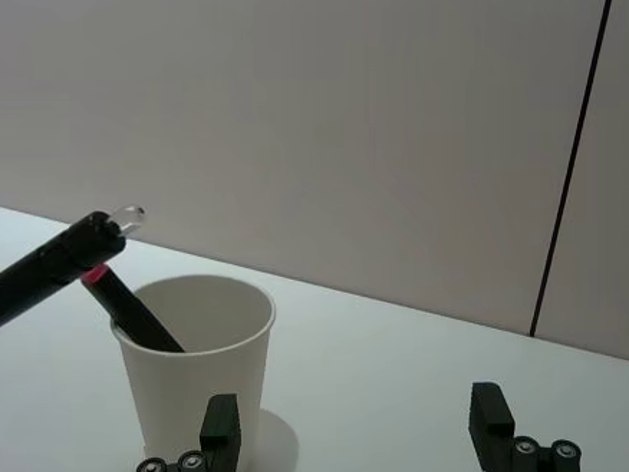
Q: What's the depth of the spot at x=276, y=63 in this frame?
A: ~0.514 m
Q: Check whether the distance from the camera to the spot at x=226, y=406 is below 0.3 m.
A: Yes
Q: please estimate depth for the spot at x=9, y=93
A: ~0.634 m
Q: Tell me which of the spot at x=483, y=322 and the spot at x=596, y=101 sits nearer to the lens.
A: The spot at x=596, y=101
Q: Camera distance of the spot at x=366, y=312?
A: ~0.542 m
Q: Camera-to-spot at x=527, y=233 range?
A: ~0.484 m
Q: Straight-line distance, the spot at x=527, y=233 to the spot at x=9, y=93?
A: ~0.563 m
